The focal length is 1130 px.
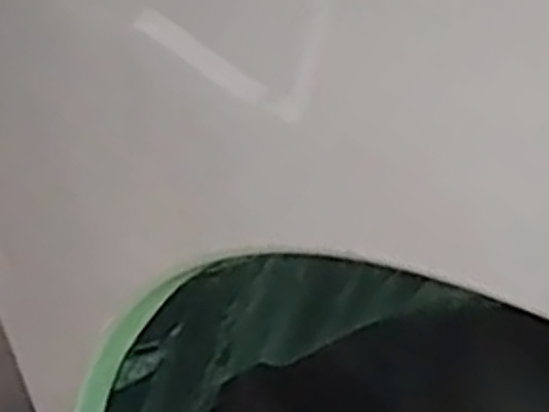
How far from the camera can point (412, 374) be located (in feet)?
3.453

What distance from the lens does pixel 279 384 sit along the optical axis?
41.42 inches

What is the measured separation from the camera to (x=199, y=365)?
57.3cm

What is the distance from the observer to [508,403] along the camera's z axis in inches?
40.93

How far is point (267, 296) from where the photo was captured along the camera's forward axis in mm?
572

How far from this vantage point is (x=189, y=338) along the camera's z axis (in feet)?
1.742

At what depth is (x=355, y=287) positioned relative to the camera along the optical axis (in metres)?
0.614
